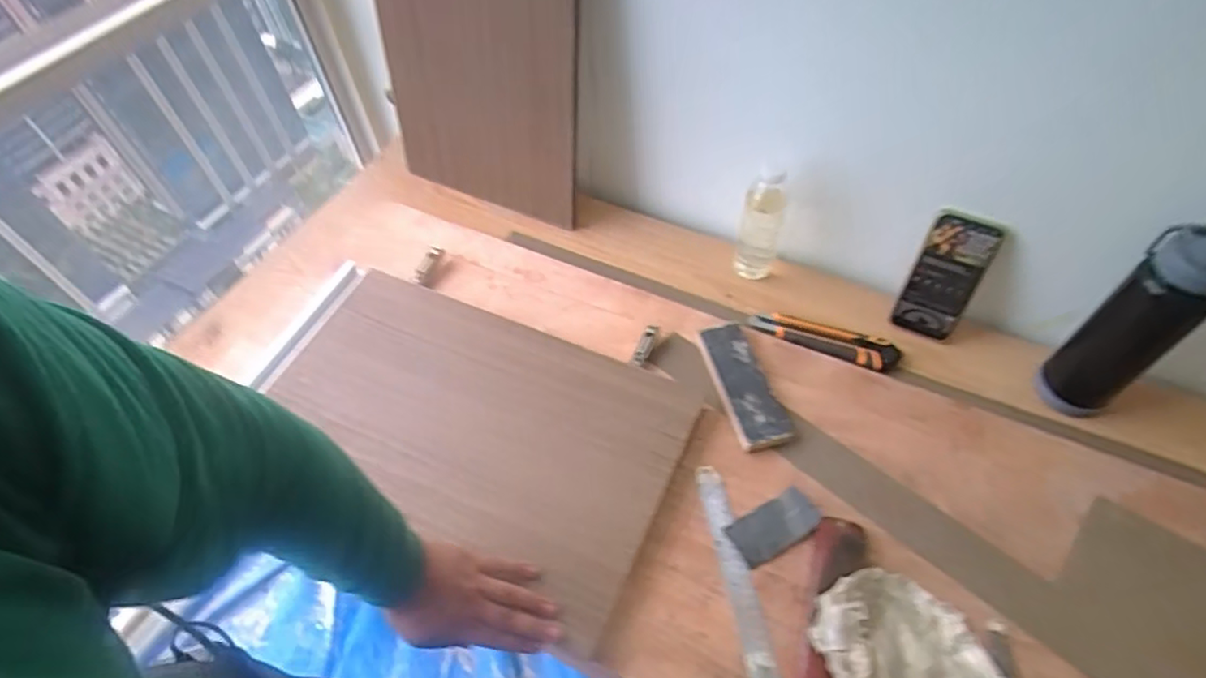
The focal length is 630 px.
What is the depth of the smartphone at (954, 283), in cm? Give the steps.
Edge pixels: (974, 217), (919, 333)
Real size parallel to the image plane ≈ 16.6 cm
Size in the image = √((974 - 919)² + (333 - 217)²) = 128 px
Distance = focal length · real size / size in the image = 630 · 16.6 / 128 = 81.7 cm
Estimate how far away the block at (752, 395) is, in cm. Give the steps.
Edge pixels: (719, 325), (772, 447)
Real size parallel to the image plane ≈ 16.7 cm
Size in the image = √((772 - 719)² + (447 - 325)²) = 133 px
Distance = focal length · real size / size in the image = 630 · 16.7 / 133 = 79.1 cm
